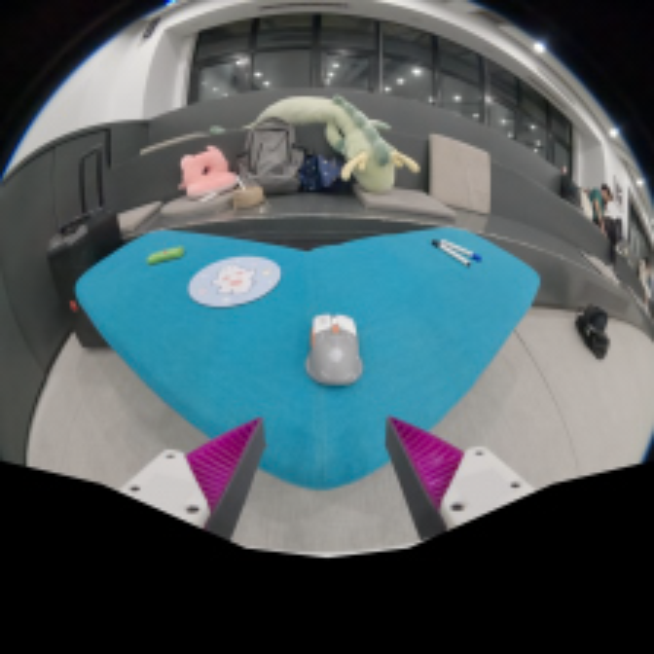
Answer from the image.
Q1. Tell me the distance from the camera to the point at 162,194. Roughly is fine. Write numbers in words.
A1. one hundred eighteen centimetres

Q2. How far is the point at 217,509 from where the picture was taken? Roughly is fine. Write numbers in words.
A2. seven centimetres

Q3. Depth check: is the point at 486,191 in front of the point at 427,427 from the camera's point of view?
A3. nope

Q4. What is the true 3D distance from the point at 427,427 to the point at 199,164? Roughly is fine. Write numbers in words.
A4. one hundred forty-nine centimetres

